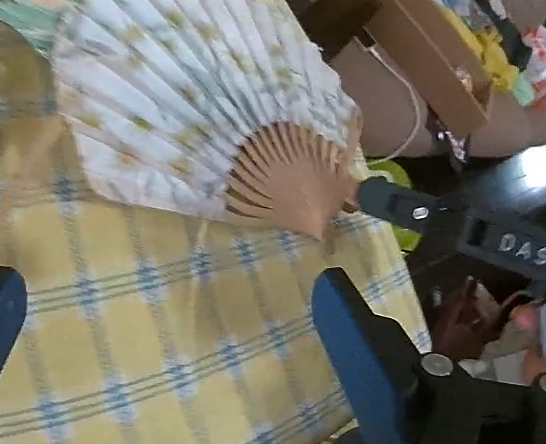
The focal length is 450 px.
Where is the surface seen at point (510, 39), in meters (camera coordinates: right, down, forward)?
(0.798, -0.531, 1.210)

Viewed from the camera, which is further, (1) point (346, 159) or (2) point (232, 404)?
(1) point (346, 159)

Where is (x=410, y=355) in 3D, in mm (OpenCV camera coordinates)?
(29, 28, 88)

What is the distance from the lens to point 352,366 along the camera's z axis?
3.76 inches

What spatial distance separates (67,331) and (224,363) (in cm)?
7.5

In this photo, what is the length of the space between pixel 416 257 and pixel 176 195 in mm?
1291

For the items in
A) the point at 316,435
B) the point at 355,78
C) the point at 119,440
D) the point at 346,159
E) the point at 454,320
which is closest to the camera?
the point at 119,440

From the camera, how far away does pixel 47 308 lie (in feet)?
0.540

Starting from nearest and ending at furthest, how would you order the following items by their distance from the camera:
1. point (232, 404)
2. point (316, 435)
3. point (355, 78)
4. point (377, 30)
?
point (232, 404), point (316, 435), point (355, 78), point (377, 30)

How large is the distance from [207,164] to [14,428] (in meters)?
0.152

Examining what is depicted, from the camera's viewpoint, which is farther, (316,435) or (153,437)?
(316,435)

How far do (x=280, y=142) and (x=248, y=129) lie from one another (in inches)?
0.95

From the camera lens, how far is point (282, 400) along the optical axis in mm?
217

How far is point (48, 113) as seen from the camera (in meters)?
0.193

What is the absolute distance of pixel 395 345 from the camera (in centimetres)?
9.1

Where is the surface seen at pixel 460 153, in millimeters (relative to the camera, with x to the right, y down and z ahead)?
(452, -144, 988)

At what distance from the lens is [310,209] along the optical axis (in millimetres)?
260

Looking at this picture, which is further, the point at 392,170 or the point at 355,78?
the point at 392,170

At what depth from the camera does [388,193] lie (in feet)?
0.719

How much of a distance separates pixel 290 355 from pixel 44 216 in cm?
14.1

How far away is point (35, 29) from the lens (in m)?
0.179

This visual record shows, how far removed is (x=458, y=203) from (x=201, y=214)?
0.391ft

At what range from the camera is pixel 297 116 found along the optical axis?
274 millimetres
